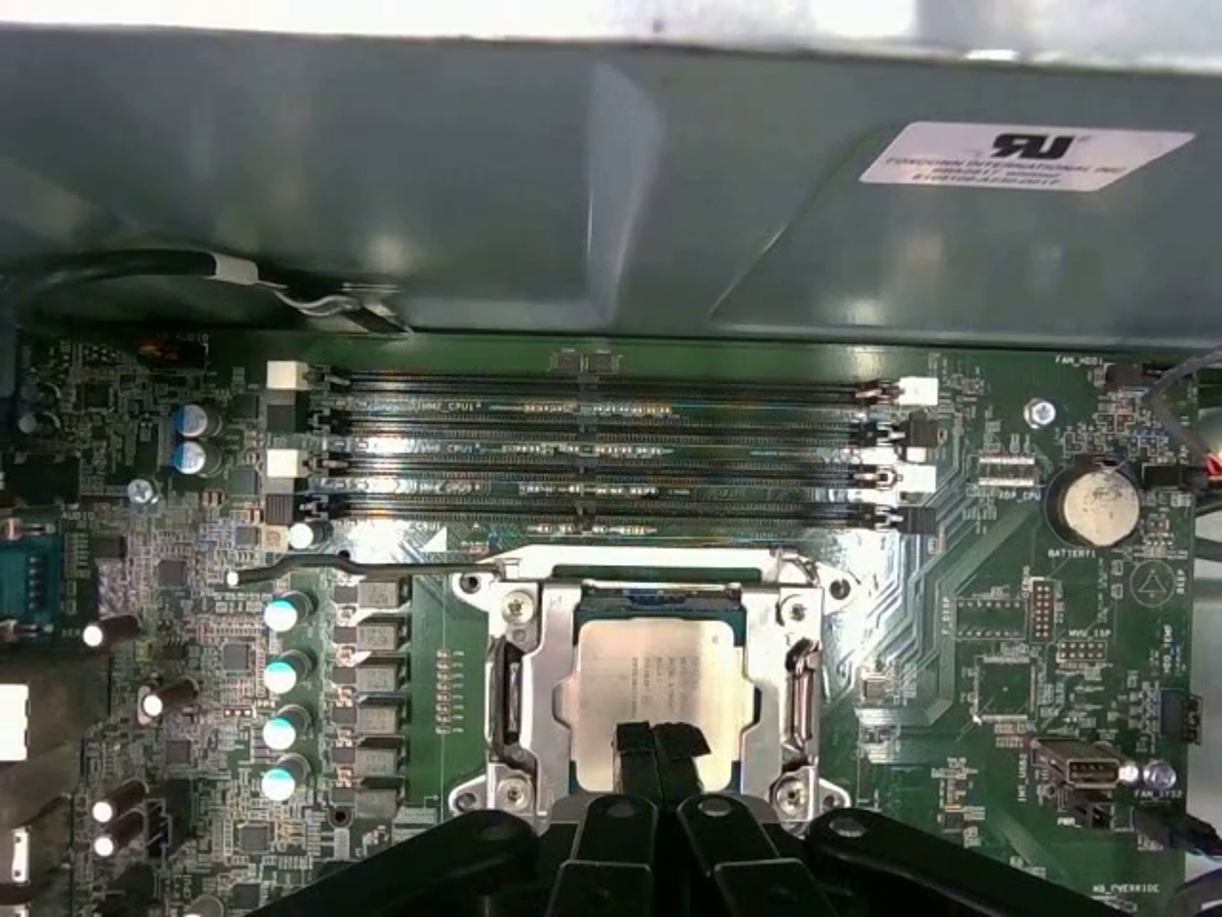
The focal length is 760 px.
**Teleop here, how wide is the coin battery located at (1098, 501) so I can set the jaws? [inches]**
0.9 in

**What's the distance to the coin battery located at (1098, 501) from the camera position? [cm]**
19.1 cm

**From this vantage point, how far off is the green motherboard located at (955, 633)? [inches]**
7.7 in

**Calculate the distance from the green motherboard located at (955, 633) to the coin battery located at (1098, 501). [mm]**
49 mm

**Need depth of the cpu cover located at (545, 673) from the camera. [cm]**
18.6 cm

